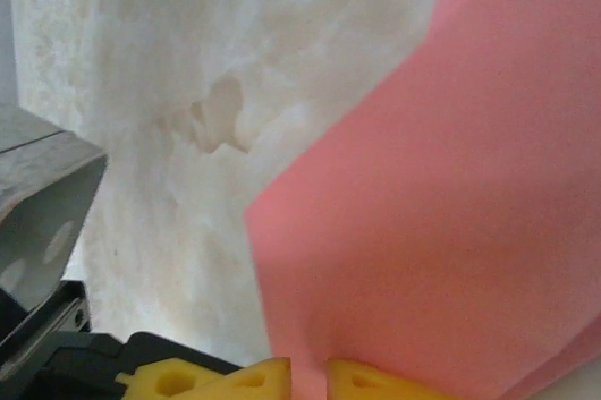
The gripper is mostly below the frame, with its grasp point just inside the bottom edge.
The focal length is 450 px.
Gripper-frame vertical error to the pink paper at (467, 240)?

Up: 2.8 cm.

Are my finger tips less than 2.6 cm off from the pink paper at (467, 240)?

No.

